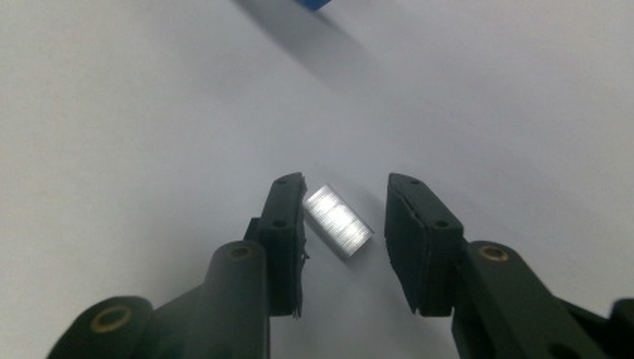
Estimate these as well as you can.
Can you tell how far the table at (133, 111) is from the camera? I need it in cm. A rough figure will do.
13
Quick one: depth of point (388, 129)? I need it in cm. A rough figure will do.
13
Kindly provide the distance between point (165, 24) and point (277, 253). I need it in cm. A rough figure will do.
13
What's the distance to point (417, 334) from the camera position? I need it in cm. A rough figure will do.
11
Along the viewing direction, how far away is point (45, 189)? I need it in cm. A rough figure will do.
12
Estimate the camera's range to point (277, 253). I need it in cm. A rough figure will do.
7
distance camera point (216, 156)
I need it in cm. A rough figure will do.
13
